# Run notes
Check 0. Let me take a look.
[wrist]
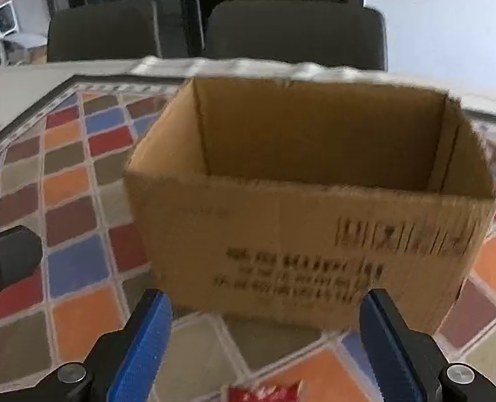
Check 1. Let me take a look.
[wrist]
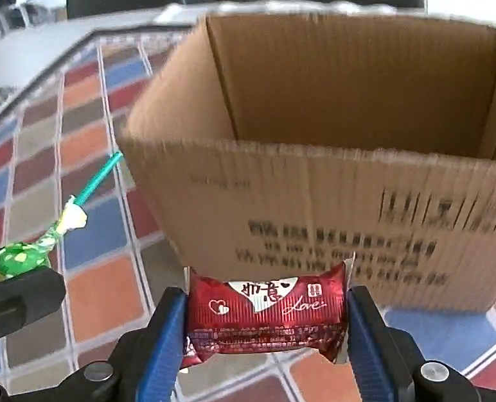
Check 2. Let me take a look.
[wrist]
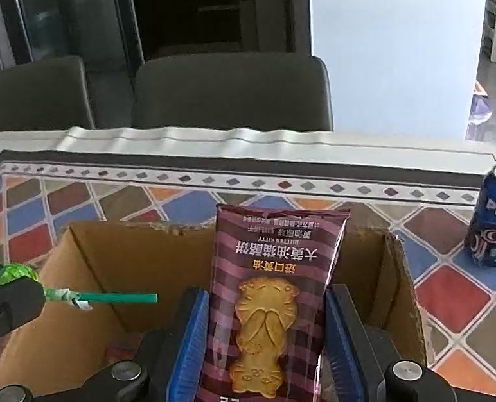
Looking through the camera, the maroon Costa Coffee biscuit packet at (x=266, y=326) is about 11.6cm away.
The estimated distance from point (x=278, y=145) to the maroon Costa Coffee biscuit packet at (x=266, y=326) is 52.2cm.
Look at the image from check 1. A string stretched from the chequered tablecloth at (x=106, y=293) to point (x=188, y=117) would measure 16.3cm.
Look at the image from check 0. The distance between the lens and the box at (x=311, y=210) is 21.5cm.
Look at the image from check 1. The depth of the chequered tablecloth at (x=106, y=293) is 31.4cm.
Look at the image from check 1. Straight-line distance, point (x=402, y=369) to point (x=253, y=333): 4.6cm.
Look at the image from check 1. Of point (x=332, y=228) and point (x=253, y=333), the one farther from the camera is point (x=332, y=228).
